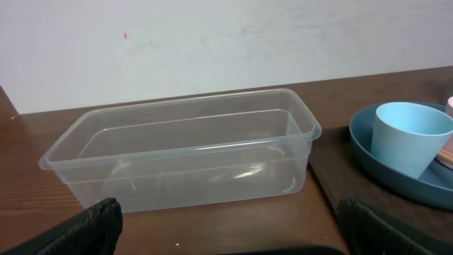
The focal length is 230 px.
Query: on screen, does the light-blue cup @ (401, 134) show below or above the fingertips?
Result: In the picture, the light-blue cup @ (401, 134) is above the fingertips.
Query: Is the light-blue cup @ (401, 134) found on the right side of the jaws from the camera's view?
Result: Yep
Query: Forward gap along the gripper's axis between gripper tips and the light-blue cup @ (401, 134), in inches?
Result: It's 6 in.
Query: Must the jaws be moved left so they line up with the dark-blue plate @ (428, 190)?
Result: Nope
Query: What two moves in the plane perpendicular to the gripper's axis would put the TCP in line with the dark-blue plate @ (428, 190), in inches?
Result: It's 8 in to the right and 4 in down in the gripper's frame.
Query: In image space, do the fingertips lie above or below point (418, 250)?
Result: The fingertips appear above point (418, 250) in the frame.
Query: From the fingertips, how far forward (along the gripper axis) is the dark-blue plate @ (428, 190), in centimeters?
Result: 11 cm from the fingertips.
